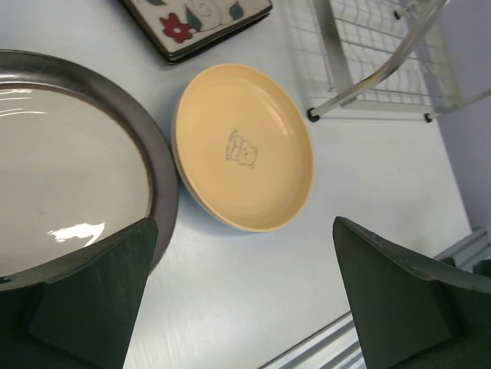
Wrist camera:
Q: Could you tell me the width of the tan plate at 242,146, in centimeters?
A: 19.5
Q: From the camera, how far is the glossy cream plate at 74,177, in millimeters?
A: 264
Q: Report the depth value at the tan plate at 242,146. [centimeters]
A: 36.8
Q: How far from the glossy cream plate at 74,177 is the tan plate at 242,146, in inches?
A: 7.3
